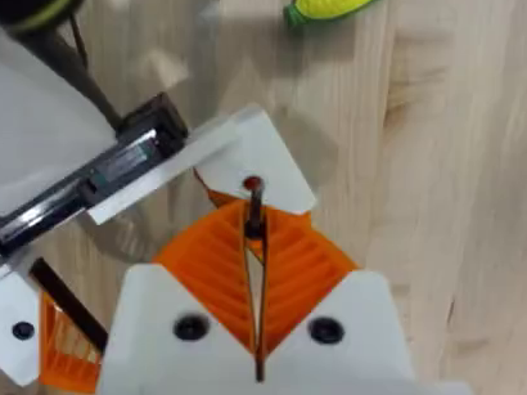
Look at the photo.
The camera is 0.381 m above the work surface.
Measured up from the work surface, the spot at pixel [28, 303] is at 0.183 m.
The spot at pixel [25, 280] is 0.182 m above the work surface.
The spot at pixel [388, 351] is 0.293 m above the work surface.
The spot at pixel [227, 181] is 0.175 m above the work surface.
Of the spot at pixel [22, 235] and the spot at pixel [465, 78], the spot at pixel [22, 235] is higher.
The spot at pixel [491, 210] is 0.000 m above the work surface.
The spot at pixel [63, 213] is 0.190 m above the work surface.
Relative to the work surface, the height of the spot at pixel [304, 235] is 0.243 m.
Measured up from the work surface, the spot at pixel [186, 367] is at 0.294 m.
